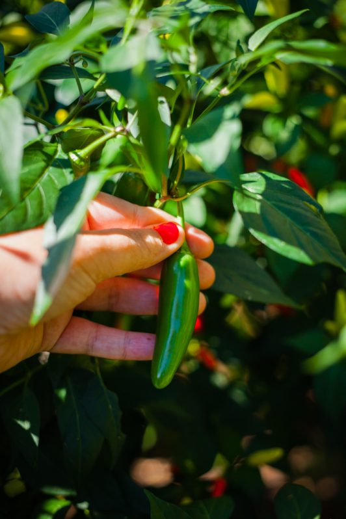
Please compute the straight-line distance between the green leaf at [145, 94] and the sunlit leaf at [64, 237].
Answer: 6.8 cm or so.
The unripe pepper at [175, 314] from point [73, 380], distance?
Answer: 9.3 cm
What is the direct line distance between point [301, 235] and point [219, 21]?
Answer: It comes to 24.1 cm.
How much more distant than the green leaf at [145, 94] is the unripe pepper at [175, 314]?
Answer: Something like 11.6 cm.
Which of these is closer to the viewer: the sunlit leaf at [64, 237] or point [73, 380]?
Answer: The sunlit leaf at [64, 237], I think.
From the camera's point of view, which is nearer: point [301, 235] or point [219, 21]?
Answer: The closer one is point [301, 235].
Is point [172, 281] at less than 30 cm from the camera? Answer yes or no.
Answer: No.
